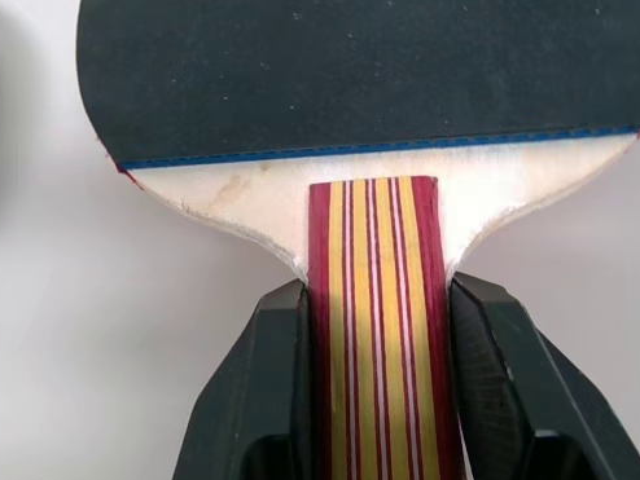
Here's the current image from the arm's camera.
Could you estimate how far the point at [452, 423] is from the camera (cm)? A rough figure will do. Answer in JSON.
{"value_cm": 8}

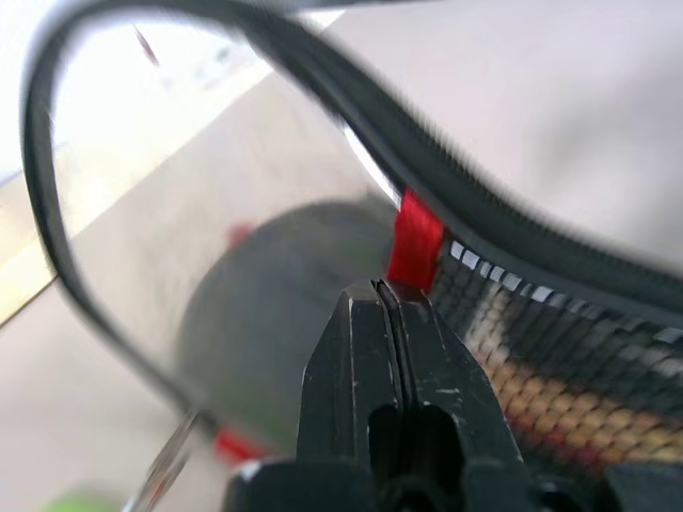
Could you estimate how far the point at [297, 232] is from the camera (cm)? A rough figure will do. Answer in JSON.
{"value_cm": 27}

